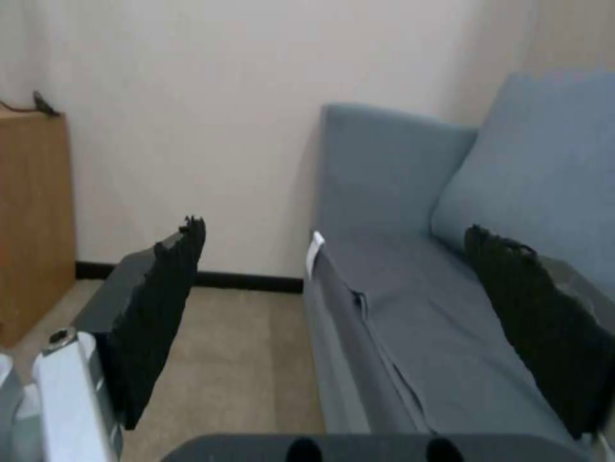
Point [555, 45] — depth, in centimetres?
~106.7 centimetres
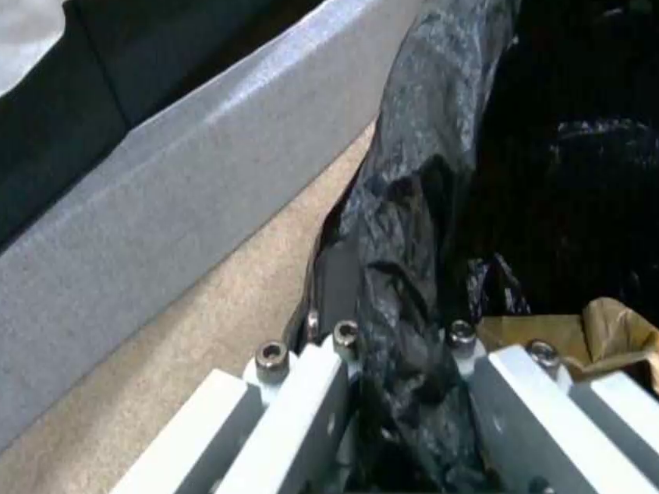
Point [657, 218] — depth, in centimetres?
~19.6 centimetres
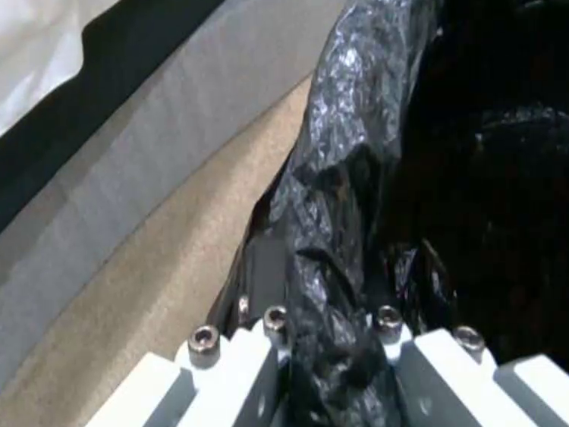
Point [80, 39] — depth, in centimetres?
~32.1 centimetres
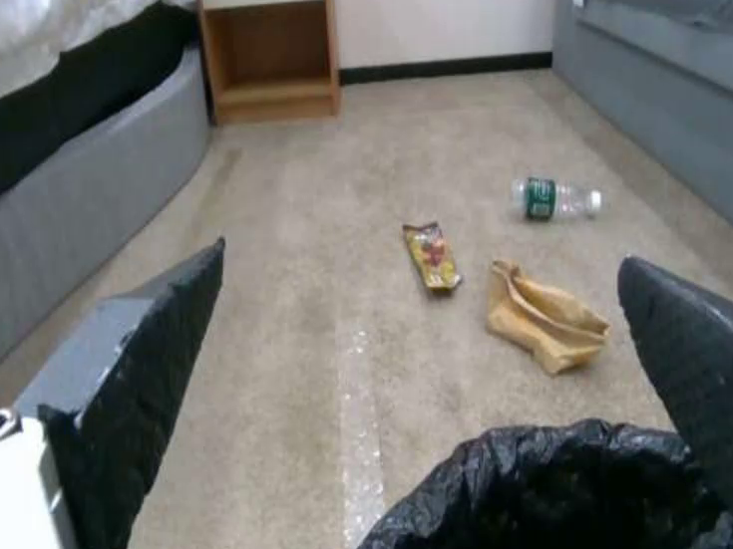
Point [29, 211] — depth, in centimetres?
~79.0 centimetres
